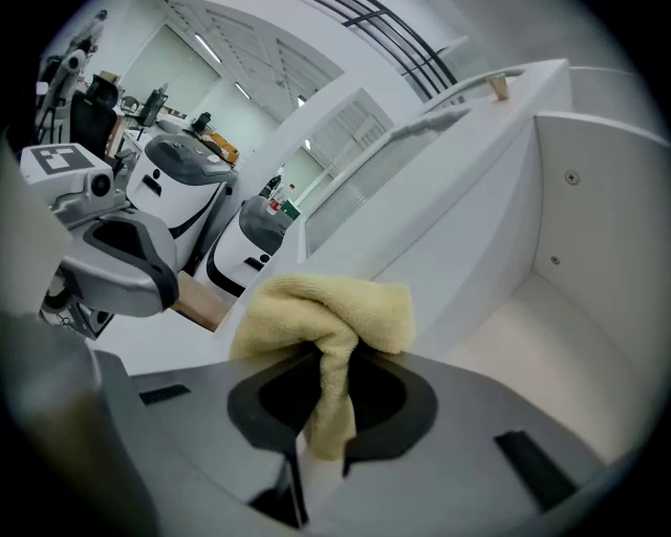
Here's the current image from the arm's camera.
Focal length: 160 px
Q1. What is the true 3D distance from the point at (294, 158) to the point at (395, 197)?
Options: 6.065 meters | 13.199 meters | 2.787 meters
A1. 6.065 meters

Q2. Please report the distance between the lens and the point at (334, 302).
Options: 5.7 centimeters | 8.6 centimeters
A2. 8.6 centimeters

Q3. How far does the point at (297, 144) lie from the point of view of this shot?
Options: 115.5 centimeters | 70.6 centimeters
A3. 115.5 centimeters

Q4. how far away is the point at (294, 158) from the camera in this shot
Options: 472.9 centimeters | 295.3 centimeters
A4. 472.9 centimeters

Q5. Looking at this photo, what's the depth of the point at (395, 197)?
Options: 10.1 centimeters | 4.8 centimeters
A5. 10.1 centimeters

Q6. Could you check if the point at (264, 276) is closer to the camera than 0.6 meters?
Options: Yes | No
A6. Yes

